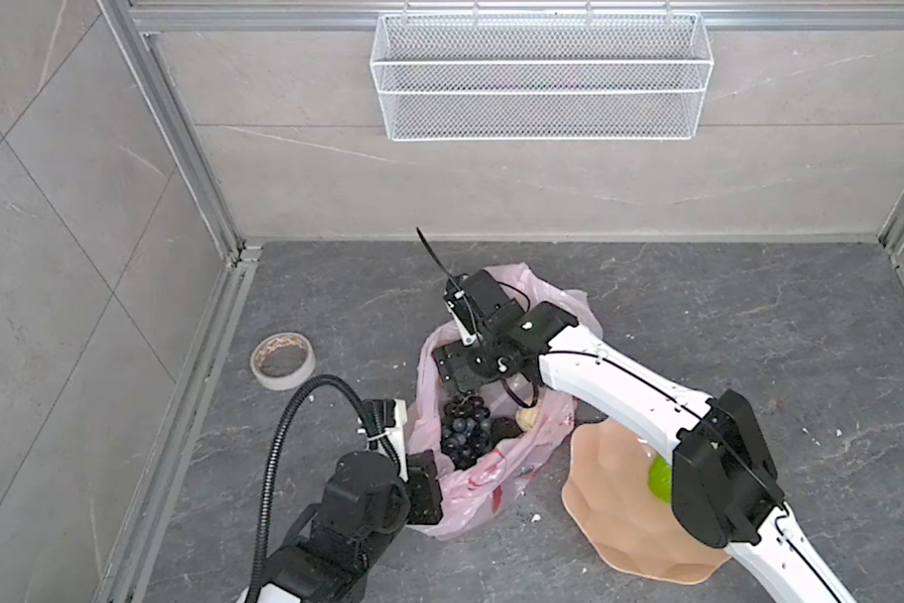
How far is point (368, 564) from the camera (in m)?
0.67
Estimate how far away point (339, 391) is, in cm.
67.8
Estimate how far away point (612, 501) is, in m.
0.92
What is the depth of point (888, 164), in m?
1.15
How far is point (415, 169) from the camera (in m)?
1.15
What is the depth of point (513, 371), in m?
0.75
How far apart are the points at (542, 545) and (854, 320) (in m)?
0.63
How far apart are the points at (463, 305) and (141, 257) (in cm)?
52.7
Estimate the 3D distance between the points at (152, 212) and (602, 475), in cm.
75.8
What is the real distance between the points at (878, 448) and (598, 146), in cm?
60.9
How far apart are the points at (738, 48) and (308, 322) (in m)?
0.78
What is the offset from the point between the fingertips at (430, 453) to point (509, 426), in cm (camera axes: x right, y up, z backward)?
9.5, 1.7, -9.5
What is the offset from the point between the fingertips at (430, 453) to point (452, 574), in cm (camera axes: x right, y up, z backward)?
2.6, -15.3, -0.8
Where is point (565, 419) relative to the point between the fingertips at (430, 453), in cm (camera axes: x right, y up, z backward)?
16.9, 3.8, -2.9
